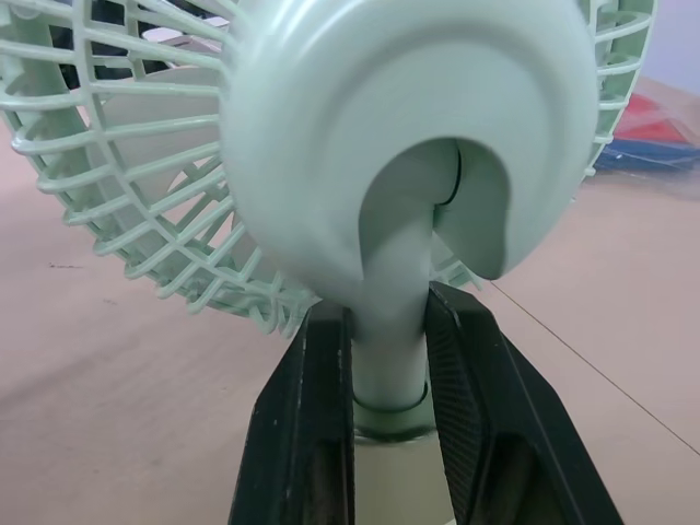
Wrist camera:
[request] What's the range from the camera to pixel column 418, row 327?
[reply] about 8.8 centimeters
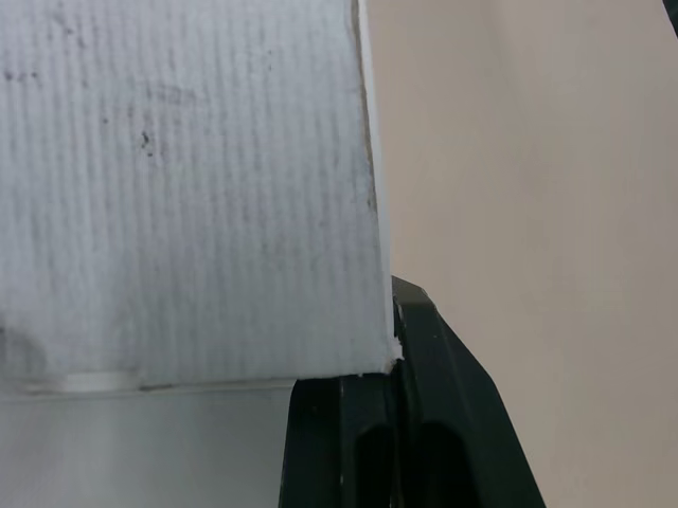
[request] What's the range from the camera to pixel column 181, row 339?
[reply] about 5.9 centimeters
